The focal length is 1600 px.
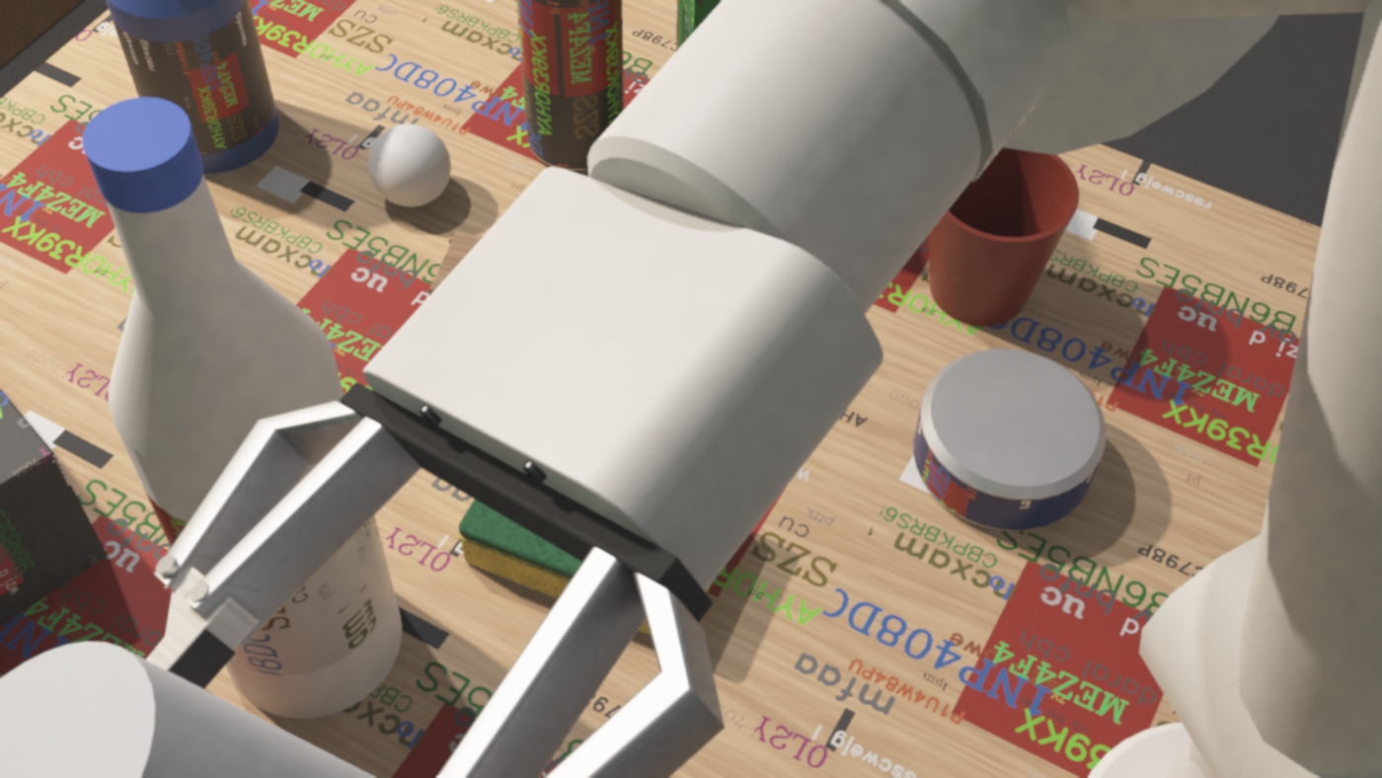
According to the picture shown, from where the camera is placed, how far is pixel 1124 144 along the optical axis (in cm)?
212.4

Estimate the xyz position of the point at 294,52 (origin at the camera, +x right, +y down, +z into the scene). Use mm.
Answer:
(-228, -193, 921)

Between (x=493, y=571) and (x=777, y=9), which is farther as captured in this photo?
(x=493, y=571)

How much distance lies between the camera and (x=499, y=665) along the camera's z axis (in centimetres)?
69.0

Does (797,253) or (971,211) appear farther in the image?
(971,211)

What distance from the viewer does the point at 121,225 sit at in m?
0.469

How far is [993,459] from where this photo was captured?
717 mm

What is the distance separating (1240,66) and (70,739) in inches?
86.57

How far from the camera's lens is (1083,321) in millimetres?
812

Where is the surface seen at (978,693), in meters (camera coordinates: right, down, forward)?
(0.123, 0.131, 0.686)

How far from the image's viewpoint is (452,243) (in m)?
0.805

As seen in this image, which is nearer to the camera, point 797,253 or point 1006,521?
point 797,253

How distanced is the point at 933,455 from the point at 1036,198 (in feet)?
0.512

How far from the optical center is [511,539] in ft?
2.276

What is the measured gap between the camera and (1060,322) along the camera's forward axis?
81.2 cm

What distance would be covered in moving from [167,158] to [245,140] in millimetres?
420

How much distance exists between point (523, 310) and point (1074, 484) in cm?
44.8
